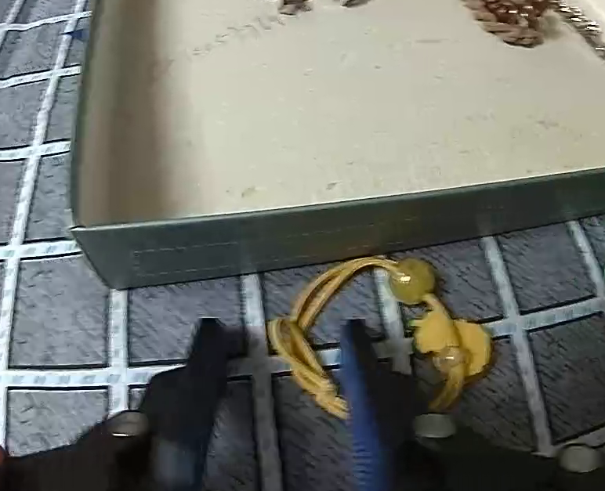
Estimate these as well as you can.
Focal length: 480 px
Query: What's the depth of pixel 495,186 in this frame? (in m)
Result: 0.120 m
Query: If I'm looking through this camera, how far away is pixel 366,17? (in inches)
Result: 7.9 in
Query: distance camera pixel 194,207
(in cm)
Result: 14.8 cm
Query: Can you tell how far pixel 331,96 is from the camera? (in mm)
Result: 175 mm
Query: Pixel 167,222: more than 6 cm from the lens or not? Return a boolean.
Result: true
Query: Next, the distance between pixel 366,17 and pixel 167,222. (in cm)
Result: 14.9 cm
